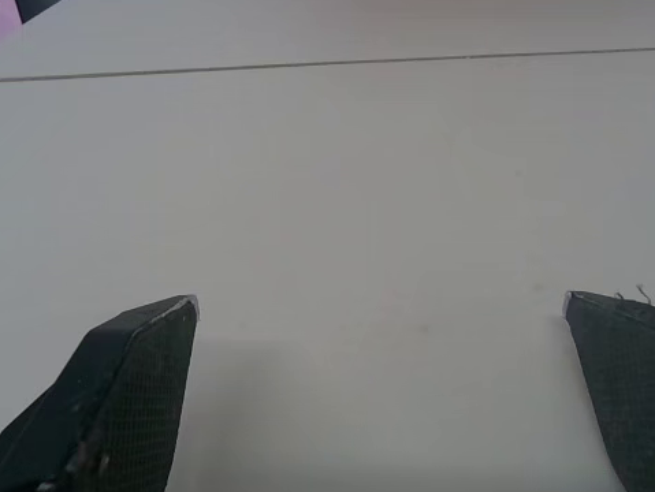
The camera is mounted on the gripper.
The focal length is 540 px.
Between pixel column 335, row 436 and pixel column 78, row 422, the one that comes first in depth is pixel column 78, row 422.
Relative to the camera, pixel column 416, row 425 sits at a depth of 10 cm.
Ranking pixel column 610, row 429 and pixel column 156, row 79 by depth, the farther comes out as pixel column 156, row 79.
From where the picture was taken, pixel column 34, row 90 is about 24 cm away.
